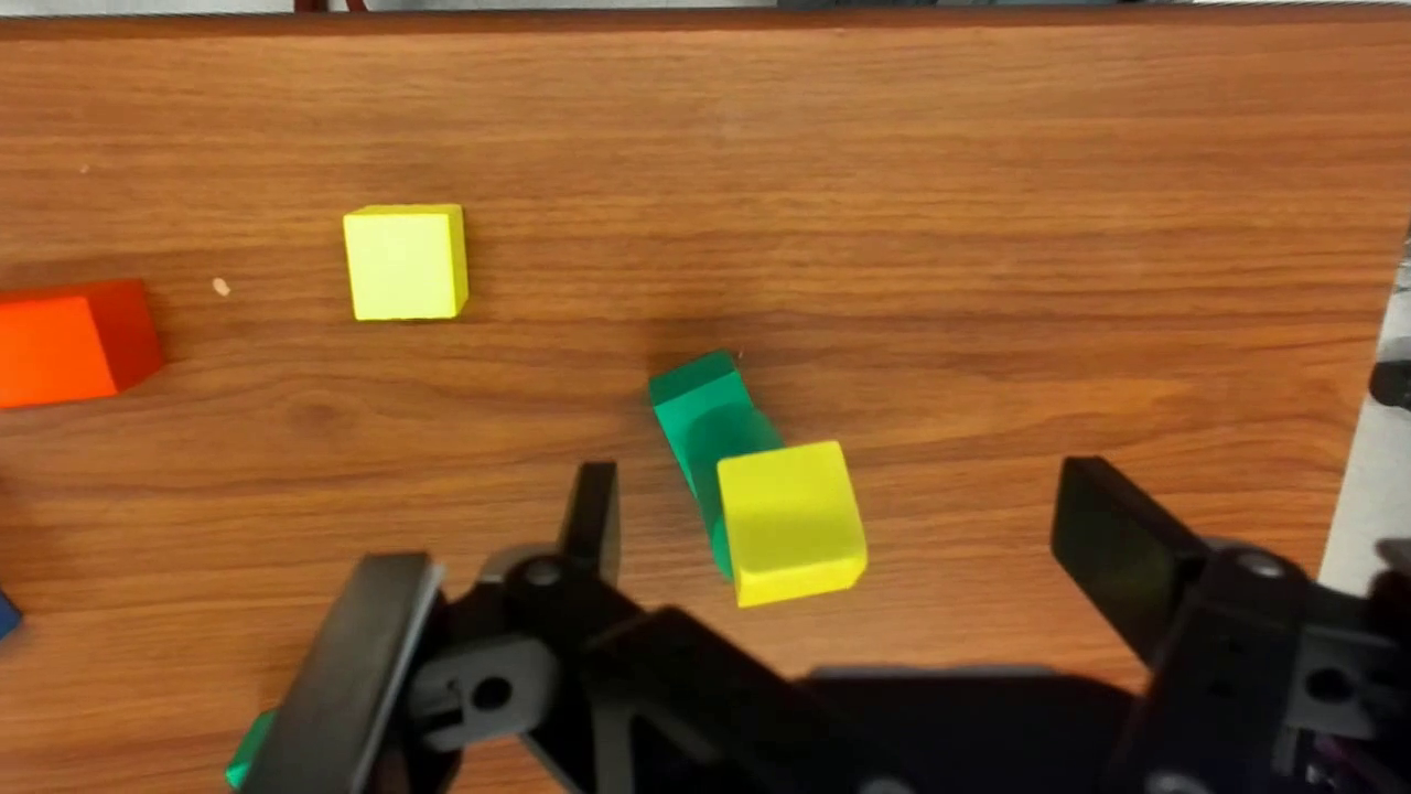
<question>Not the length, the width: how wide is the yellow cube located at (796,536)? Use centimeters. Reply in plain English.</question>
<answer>The width of the yellow cube located at (796,536) is 3 centimeters.</answer>
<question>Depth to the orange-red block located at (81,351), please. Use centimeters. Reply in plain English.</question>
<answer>In camera coordinates, the orange-red block located at (81,351) has a depth of 23 centimeters.</answer>
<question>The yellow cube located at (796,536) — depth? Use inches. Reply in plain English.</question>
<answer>The distance from the camera to the yellow cube located at (796,536) is 7 inches.</answer>
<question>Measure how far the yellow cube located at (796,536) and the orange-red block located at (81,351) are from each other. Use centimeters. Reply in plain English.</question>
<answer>The distance of the yellow cube located at (796,536) from the orange-red block located at (81,351) is about 21 centimeters.</answer>
